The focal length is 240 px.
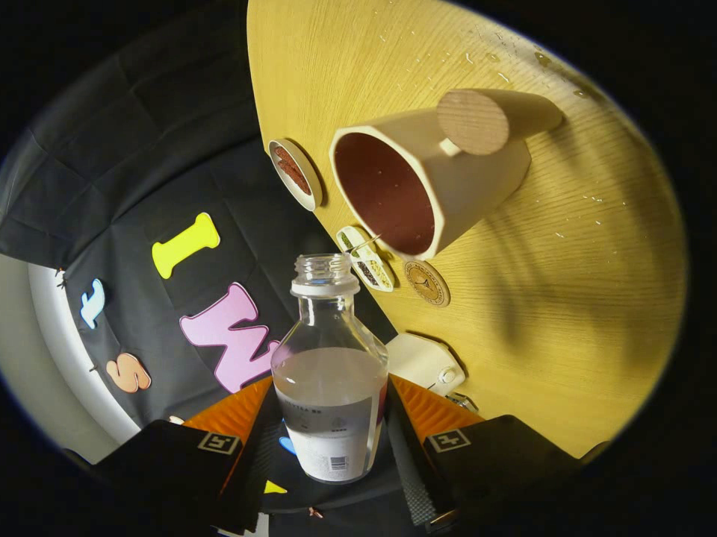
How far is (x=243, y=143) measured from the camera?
2.767ft

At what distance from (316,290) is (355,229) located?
360 millimetres

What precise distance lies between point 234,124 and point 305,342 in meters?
1.058

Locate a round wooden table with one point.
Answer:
(562, 314)

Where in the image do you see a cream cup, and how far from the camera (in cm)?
[426,186], 8.5 cm

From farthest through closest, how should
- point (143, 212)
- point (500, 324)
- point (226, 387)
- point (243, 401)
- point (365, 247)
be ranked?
point (143, 212), point (226, 387), point (365, 247), point (500, 324), point (243, 401)

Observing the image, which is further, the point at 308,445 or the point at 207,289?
the point at 207,289

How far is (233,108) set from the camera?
655 millimetres

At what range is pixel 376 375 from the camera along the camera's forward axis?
4.20 inches

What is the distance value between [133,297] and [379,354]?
1041 mm

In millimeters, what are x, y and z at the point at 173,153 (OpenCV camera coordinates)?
(-721, -550, 662)

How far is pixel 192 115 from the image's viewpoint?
1.867ft

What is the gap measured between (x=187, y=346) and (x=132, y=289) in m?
0.375

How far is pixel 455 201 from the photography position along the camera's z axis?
91 millimetres

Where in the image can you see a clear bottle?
(330, 374)

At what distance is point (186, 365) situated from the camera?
2.094 ft

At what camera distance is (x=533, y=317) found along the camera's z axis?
198mm

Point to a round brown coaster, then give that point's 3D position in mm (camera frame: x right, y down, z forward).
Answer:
[426,284], at (100, 26, 351)

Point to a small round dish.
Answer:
(295, 174)

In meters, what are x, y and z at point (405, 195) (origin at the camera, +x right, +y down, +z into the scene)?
(0.034, -0.060, 0.165)

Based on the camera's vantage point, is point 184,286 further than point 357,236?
Yes

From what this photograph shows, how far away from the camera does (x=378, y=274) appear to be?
471 mm
